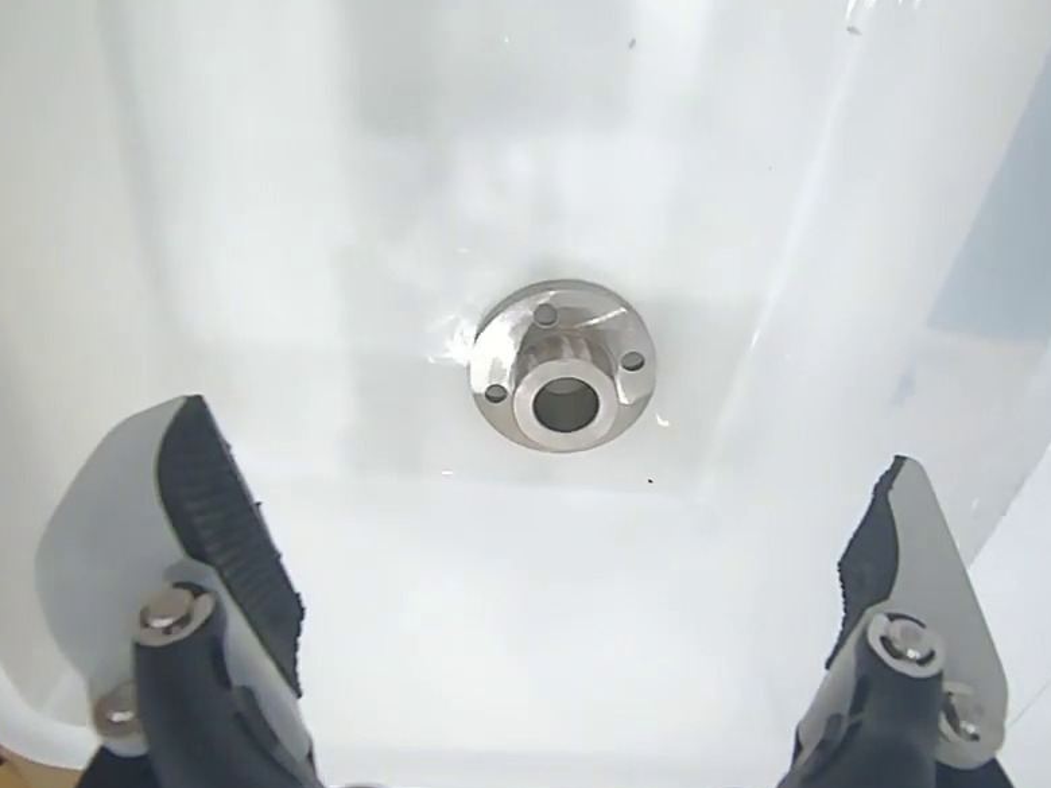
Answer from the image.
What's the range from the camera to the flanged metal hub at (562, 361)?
The estimated depth of the flanged metal hub at (562, 361) from the camera is 18.2 cm.
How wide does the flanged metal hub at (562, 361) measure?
To grasp the flanged metal hub at (562, 361), the gripper must open about 5.6 cm.
